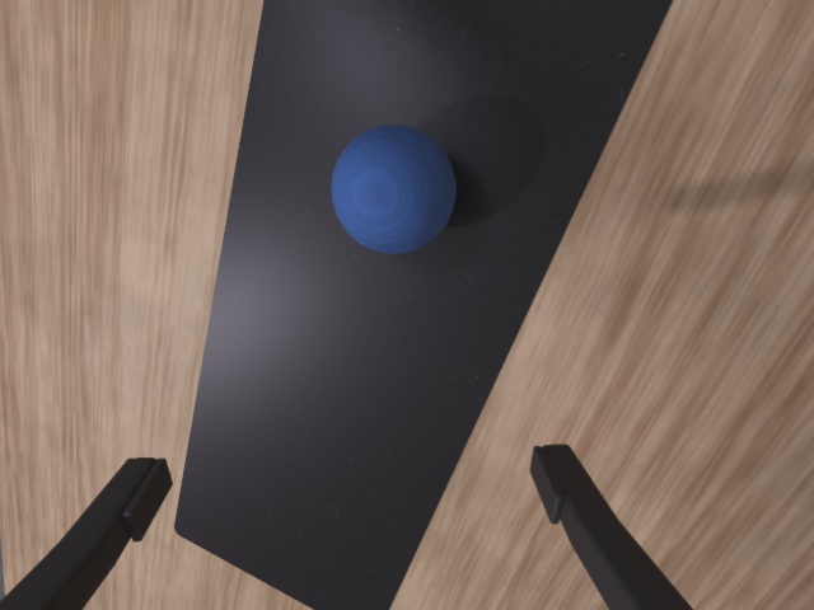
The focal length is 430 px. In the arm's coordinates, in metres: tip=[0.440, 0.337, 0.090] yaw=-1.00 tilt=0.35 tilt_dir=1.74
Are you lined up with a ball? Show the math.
Ball: pixel (393, 189)
Going straight down, the gripper lands at: (448, 312)
Offset right in the image ≈ -0.016 m
Offset up in the image ≈ 0.079 m
Image right, in the arm's axes = (cos(yaw), sin(yaw)) = (cos(-1.00), sin(-1.00)) = (0.540, -0.841)
Image up, in the arm's axes = (-sin(yaw), cos(yaw)) = (0.841, 0.540)
Move = offset right × image right + offset up × image up = -0.016 × (0.540, -0.841) + 0.079 × (0.841, 0.540) = (0.058, 0.056) m
New position = tip + move = (0.440, 0.337) + (0.058, 0.056) = (0.498, 0.393) m
Distance to move = √(0.058² + 0.056²) = 0.081 m
Lined up (within 0.02 m)? 0.081 ≥ 0.02, so no
